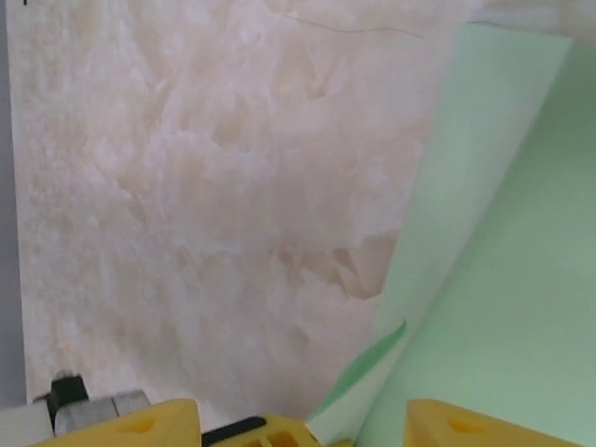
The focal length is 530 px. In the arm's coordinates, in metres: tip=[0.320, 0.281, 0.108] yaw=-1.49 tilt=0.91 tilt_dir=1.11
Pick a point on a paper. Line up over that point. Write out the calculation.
Paper: at (575, 309)
Spot straight below the gripper: (541, 332)
Offset right in the picture ≈ 0.010 m
Offset up in the picture ≈ 0.009 m
Picture right, in the arm's axes = (cos(yaw), sin(yaw)) = (cos(-1.49), sin(-1.49)) = (0.081, -0.997)
Picture up, in the arm's axes = (-sin(yaw), cos(yaw)) = (0.997, 0.081)
Move = offset right * picture right + offset up * picture up = 0.010 * (0.081, -0.997) + 0.009 * (0.997, 0.081) = (0.010, -0.009) m
Target = tip + move = (0.320, 0.281) + (0.010, -0.009) = (0.330, 0.272) m
Length of the move = sqrt(0.010^2 + (-0.009)^2) = 0.013 m
Lined up before the move (within 0.02 m)? 0.013 < 0.02, so yes
